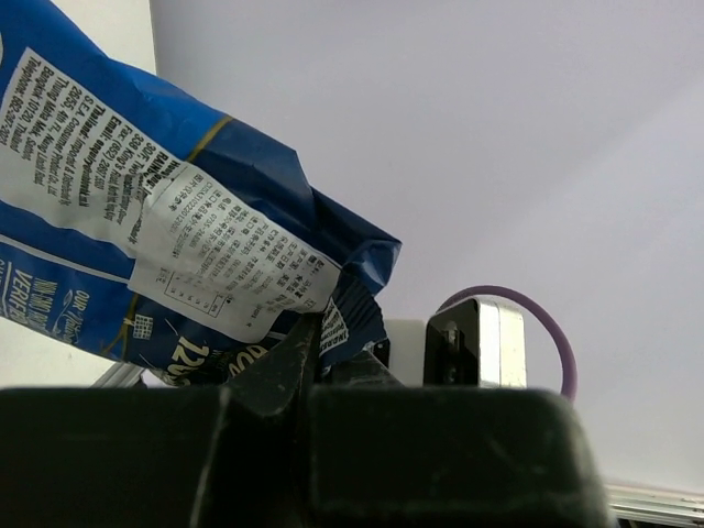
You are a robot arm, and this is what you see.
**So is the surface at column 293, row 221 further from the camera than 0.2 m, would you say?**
no

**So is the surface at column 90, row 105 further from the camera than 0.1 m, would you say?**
yes

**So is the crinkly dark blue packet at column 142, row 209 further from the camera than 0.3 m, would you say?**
no

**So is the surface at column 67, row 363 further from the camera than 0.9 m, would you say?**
no

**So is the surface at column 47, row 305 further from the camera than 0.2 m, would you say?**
no

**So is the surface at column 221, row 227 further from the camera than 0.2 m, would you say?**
no

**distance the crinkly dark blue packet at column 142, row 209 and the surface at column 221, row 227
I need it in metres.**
Straight line: 0.026 m.

